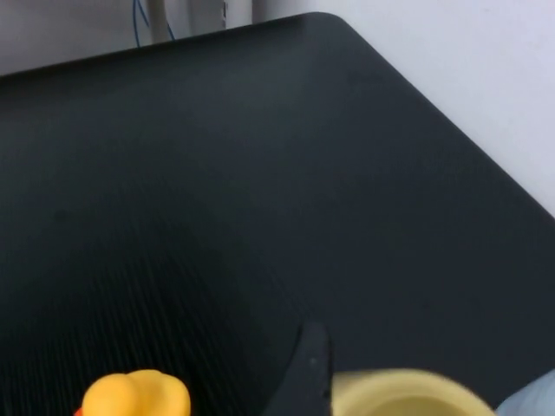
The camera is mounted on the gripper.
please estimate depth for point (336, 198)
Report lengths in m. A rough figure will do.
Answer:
about 0.38 meters
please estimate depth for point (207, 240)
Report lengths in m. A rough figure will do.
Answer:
about 0.35 meters
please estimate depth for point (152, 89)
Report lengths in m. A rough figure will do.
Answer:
about 0.46 meters
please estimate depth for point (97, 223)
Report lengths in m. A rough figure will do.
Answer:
about 0.36 meters
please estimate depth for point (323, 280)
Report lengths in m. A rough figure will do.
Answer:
about 0.34 meters
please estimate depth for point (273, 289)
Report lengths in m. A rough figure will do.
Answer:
about 0.33 meters
